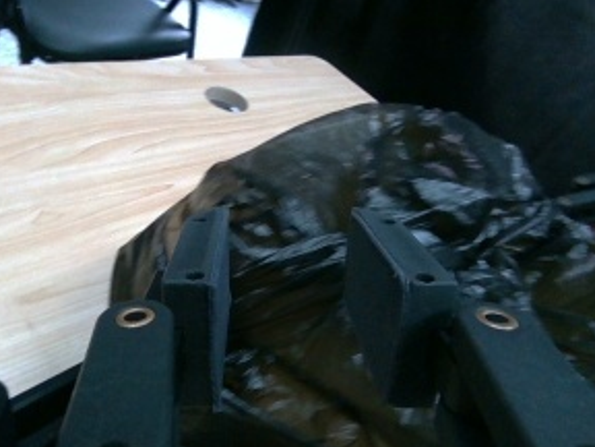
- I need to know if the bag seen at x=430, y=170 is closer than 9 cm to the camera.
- No
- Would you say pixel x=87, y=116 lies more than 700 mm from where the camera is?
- No
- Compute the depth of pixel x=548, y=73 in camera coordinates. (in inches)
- 48.1 in
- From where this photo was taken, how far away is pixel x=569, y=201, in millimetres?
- 292 mm
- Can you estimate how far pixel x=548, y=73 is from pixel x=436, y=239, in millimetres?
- 1281 mm
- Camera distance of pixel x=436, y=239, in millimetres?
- 153 mm
